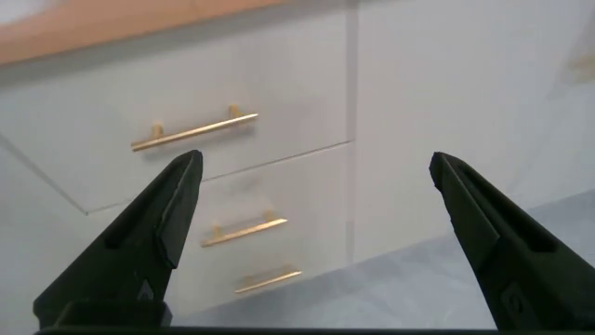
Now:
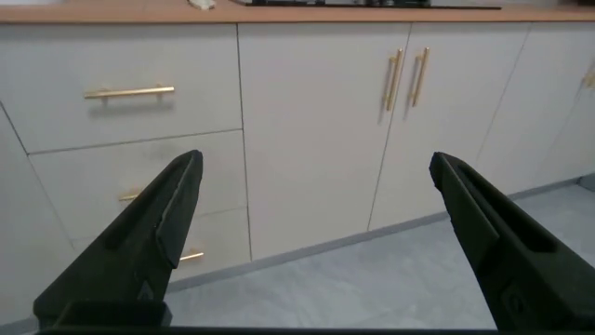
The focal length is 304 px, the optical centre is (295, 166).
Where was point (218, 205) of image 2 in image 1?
[313, 224]
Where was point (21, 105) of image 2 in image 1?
[62, 167]
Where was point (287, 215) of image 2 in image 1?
[394, 220]
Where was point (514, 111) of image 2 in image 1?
out of view
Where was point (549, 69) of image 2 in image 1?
out of view
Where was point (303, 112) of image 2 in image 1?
[437, 106]
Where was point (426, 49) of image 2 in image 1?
out of view
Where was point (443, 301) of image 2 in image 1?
out of view
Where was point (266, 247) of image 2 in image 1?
[365, 251]
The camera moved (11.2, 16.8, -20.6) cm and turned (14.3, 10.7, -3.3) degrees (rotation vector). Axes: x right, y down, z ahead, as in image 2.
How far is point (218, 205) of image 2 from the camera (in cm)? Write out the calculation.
In image 1: (313, 224)
Lens distortion: small
Corrected for the turn = (313, 224) rotated by (-14.3, -10.7, 3.3) degrees = (249, 309)
Parallax in y = 309 - 205 = 104 px
Pixels from centre = 309 - 166 = 143 px
Depth = (focal length * move down - pixels from centre * move ahead) / parallax = (304 * 16.8 - 143 * (-20.6)) / 104 = (5107.2 - (-2945.8)) / 104 = 8053 / 104 = 77.4 cm
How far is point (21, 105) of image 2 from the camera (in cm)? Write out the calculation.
In image 1: (62, 167)
Lens distortion: small
Corrected for the turn = (62, 167) rotated by (-14.3, -10.7, 3.3) degrees = (-56, 234)
Parallax in y = 234 - 105 = 129 px
Pixels from centre = 234 - 166 = 68 px
Depth = (focal length * move down - pixels from centre * move ahead) / parallax = (304 * 16.8 - 68 * (-20.6)) / 129 = (5107.2 - (-1400.8)) / 129 = 6508 / 129 = 50.4 cm
